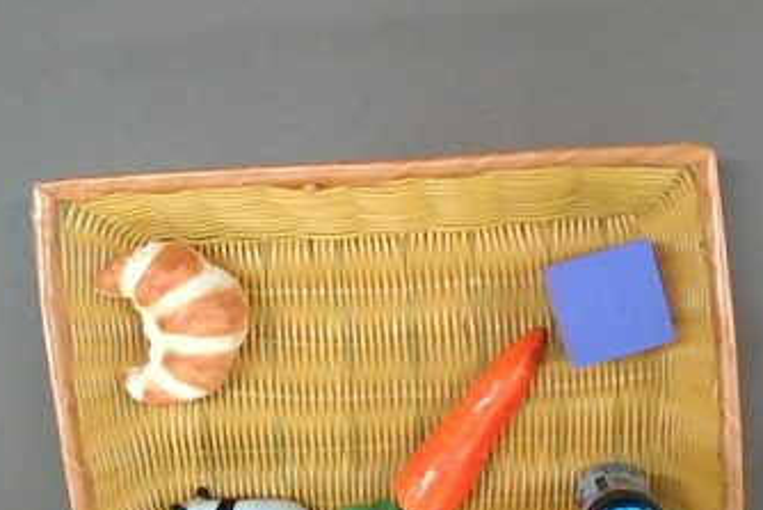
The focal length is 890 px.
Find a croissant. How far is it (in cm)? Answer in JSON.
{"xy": [193, 305], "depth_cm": 52.2}
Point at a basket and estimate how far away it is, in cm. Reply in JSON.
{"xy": [391, 275], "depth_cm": 56.7}
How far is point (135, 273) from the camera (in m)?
0.525
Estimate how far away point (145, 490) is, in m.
0.571
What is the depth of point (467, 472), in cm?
54.4
